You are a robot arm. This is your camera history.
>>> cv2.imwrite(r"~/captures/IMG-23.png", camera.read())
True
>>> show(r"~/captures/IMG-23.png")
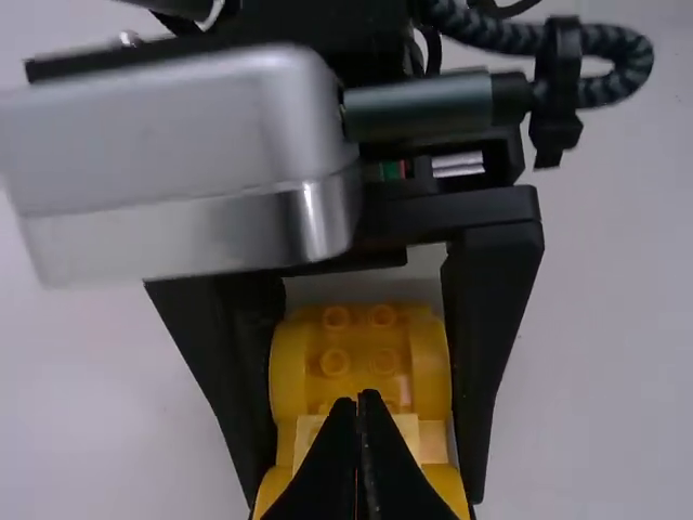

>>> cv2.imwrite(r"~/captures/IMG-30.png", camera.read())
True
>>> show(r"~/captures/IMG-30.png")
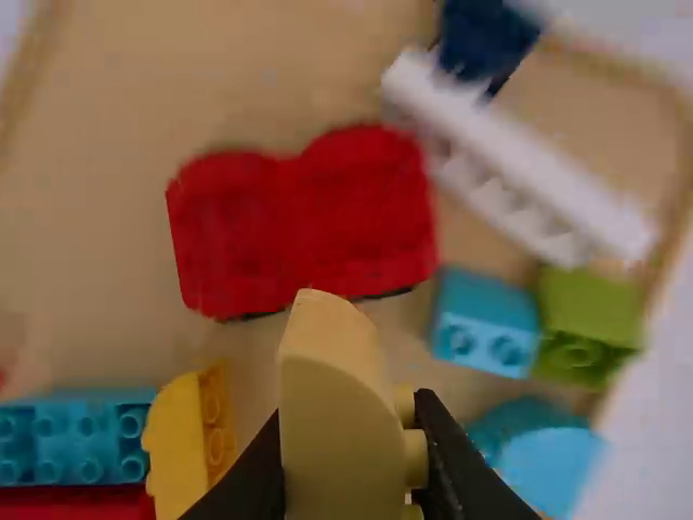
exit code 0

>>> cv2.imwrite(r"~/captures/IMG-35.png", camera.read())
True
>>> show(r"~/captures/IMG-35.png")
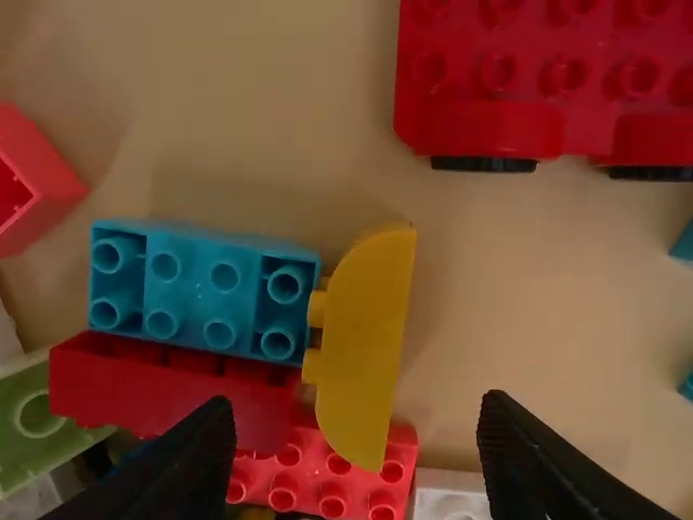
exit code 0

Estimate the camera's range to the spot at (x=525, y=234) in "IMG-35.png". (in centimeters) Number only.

13.0

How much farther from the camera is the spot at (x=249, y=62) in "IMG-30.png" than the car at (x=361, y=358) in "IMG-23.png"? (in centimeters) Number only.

4.2

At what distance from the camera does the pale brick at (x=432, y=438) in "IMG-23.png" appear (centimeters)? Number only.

12.8

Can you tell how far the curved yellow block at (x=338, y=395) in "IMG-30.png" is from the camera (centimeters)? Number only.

6.6

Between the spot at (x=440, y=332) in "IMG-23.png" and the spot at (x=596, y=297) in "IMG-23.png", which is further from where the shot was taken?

spot at (x=596, y=297) in "IMG-23.png"

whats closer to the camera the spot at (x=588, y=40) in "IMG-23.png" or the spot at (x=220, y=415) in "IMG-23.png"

spot at (x=588, y=40) in "IMG-23.png"

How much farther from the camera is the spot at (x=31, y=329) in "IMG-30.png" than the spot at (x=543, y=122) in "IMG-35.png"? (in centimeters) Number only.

8.8

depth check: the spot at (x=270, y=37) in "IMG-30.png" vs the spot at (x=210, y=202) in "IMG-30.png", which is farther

spot at (x=270, y=37) in "IMG-30.png"

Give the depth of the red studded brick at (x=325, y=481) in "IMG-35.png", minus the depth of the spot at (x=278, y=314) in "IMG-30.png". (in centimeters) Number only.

-4.1

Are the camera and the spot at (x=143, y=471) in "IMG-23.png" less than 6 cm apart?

no

